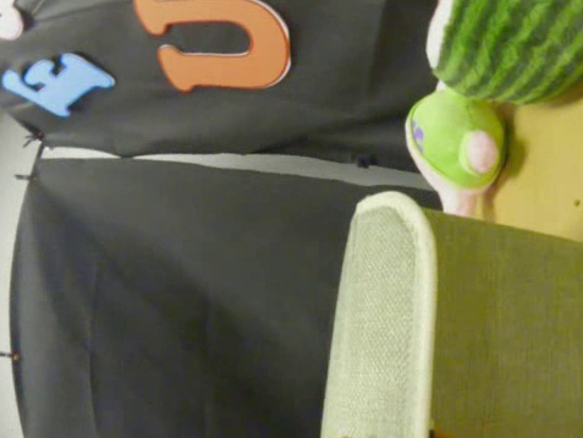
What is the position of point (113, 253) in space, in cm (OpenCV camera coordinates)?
(-57.6, 9.9, 119.4)

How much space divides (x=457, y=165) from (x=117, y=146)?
4.133 feet

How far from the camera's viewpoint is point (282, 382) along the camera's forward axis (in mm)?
997

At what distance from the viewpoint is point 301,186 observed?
1.033 m

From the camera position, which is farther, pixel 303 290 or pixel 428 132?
pixel 303 290

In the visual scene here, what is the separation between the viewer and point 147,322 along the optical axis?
3.637ft

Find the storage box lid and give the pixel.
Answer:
(390, 345)

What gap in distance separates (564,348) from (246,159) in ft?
3.557

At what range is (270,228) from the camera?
104.7cm

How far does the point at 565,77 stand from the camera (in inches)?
9.40

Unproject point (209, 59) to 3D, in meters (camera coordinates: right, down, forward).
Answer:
(-0.195, -0.399, 0.801)

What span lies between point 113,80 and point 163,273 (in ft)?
2.125

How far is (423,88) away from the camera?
27.43 inches

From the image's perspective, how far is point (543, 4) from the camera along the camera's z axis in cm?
18.4

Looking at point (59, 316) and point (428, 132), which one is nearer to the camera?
point (428, 132)

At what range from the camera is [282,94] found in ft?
2.818

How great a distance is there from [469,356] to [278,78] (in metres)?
0.796

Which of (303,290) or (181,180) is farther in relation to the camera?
(181,180)
